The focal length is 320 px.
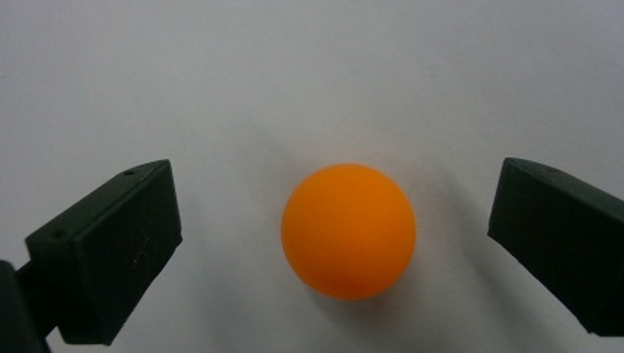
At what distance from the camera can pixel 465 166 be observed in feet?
0.378

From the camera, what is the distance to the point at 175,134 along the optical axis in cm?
13.2

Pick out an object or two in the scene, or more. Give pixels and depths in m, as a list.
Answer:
- orange ball (349,230): 0.088 m

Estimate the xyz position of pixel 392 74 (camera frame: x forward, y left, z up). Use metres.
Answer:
(0.123, -0.031, 0.039)

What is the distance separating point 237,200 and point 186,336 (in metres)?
0.055

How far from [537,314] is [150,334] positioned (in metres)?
0.140

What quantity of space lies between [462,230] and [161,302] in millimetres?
116

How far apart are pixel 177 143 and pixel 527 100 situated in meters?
0.135

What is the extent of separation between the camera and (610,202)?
0.208 ft

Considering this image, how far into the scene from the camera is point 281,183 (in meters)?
0.123

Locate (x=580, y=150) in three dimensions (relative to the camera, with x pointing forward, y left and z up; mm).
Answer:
(111, -94, 9)

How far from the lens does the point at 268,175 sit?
0.125 meters

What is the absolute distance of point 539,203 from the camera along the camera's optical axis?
73 millimetres

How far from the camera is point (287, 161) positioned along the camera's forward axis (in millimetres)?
124

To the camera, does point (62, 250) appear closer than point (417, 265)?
Yes

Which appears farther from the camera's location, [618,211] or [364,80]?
[364,80]

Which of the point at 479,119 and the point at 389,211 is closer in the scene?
the point at 389,211

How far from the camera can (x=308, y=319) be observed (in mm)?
116
